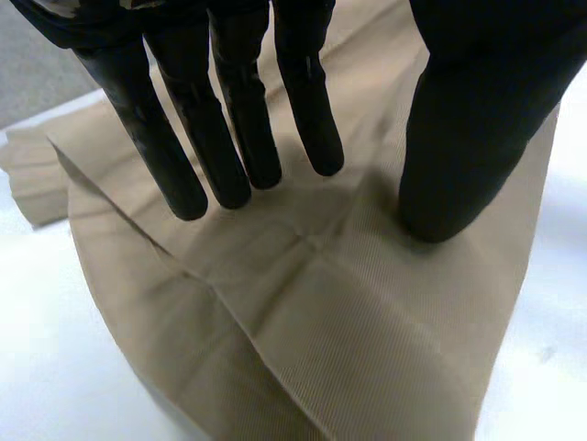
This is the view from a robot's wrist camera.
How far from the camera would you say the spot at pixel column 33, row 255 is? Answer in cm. 22.3 centimetres
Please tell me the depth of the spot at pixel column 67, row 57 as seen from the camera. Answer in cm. 62.3 centimetres
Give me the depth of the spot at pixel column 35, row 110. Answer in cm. 62.0 centimetres
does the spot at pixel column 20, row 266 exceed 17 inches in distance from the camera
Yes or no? No
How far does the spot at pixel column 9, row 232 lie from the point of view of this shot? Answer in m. 0.251 metres
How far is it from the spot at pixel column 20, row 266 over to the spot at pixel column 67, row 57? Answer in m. 0.564 metres
